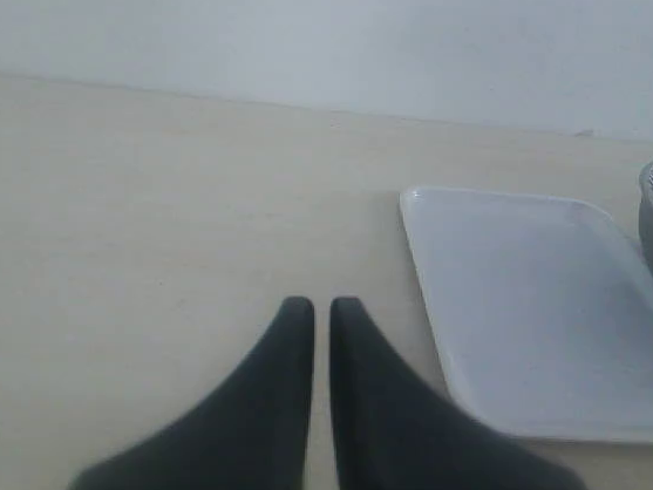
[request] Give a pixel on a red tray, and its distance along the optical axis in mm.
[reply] The camera can't see the red tray from here.
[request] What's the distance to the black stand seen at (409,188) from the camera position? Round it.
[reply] I can't spot any black stand.
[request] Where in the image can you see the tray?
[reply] (542,313)
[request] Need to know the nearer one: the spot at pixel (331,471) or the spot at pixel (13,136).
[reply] The spot at pixel (331,471).
